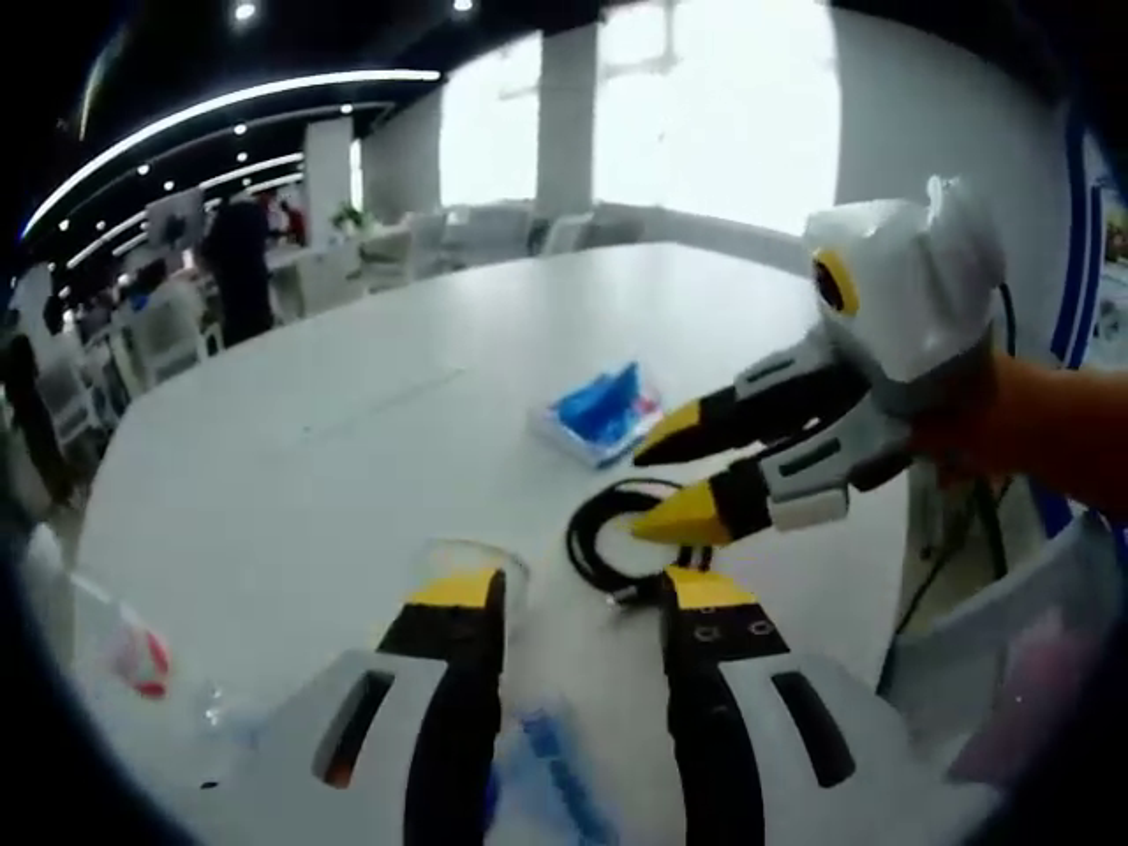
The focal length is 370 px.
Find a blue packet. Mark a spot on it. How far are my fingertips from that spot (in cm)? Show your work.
Where the fingertips would meet: pixel (571, 558), depth ≈ 12.4 cm
Blue packet: pixel (600, 409), depth ≈ 38.4 cm
Forward = object depth − fingertip depth = 38.4 − 12.4 = 26.0 cm
Right of the fingertips ≈ 2.4 cm
Down from the fingertips ≈ -5.5 cm
Straight-line distance = √(forward² + right² + down²) = √(26.0² + 2.4² + (-5.5)²) = 26.7 cm
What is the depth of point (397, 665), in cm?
5.3
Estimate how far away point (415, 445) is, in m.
0.36
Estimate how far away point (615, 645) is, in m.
0.20
